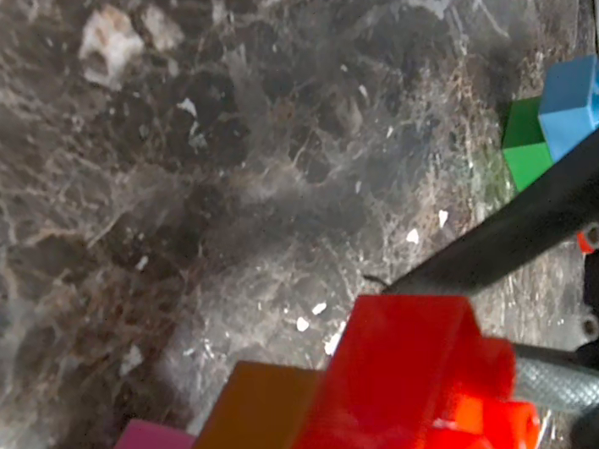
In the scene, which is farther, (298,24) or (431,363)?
(298,24)

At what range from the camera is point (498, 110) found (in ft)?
1.000

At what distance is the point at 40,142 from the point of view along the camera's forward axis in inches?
3.81

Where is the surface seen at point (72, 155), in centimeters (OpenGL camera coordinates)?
(-4.3, 1.2, -10.2)

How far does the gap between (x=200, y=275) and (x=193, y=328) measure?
0.45 inches

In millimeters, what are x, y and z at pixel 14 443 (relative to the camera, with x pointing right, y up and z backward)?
(-49, -35, -87)

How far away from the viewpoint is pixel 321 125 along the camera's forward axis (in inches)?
6.80

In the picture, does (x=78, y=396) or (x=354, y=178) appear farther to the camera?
(x=354, y=178)

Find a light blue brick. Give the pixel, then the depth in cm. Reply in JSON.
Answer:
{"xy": [574, 107], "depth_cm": 27.8}

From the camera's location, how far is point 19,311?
3.56 inches

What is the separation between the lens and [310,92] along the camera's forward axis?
16.9 cm

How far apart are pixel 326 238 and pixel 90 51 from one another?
0.088 metres

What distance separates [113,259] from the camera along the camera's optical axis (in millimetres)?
108

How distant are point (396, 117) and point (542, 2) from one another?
21.3 centimetres

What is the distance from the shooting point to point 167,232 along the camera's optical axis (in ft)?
0.394

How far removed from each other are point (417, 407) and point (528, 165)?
0.242 meters

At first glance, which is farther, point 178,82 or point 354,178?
point 354,178

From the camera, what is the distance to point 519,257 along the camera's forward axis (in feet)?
0.403
